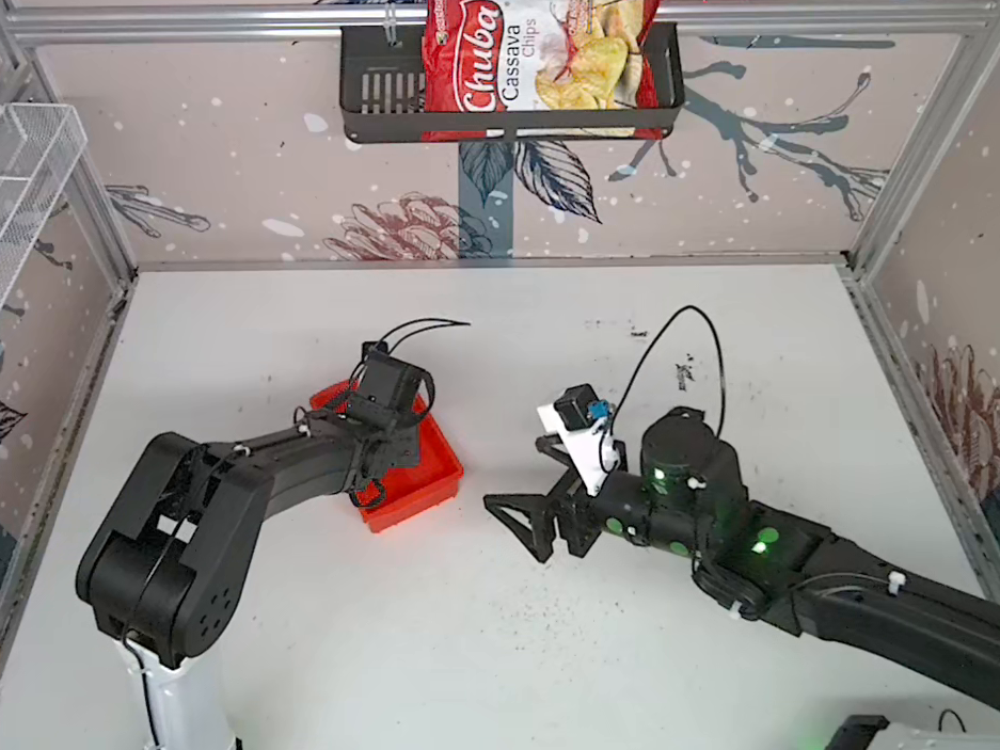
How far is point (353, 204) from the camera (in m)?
1.199
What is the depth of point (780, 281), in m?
1.215
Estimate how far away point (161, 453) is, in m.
0.538
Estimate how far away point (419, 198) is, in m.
1.195
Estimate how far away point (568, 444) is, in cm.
68.1
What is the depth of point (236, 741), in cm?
66.2
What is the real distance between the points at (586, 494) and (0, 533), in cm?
74.0
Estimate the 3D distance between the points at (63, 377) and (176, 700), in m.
0.738
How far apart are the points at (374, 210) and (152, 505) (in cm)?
75.6
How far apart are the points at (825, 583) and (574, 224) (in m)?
0.767
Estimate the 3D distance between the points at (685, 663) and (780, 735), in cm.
11.1
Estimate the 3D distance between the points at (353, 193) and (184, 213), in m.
0.269
